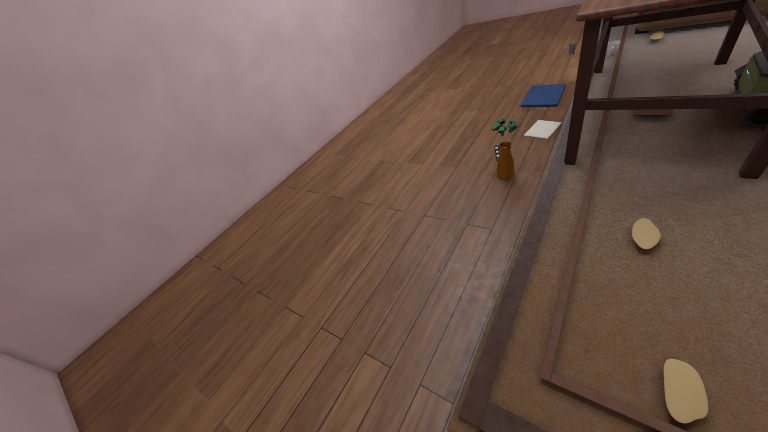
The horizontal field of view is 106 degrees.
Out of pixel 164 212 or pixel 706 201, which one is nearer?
pixel 706 201

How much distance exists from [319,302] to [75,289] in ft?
4.499

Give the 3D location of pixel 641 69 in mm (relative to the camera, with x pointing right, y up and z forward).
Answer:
(1945, 1107, 2197)

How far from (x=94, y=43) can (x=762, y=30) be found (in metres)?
3.350

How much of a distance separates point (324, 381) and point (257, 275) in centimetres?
82.5

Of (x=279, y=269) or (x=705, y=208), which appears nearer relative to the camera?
(x=705, y=208)

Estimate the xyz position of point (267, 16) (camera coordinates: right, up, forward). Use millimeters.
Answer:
(-866, 1483, 2161)

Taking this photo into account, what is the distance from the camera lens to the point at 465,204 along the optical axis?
168.5cm

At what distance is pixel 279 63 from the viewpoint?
230.7 centimetres

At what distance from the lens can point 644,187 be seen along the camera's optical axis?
1.398 meters

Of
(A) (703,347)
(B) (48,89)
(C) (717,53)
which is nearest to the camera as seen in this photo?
(A) (703,347)

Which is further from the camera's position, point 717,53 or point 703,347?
point 717,53

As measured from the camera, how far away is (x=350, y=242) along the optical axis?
1.718m

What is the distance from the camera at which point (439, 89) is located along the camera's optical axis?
306.6 centimetres

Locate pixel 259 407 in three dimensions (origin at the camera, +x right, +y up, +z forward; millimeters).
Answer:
(-497, -764, 1160)

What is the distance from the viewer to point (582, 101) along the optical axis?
141.1 centimetres

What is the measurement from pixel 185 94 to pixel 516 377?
230.9 cm

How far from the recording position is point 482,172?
6.093 feet

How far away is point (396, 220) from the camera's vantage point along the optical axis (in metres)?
1.748

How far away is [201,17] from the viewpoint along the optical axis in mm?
1828

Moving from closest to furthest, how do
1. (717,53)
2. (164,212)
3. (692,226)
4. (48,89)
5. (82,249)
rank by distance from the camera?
(692,226)
(48,89)
(82,249)
(164,212)
(717,53)

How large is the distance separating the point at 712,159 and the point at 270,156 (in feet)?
8.922

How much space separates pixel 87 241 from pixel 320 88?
6.545ft
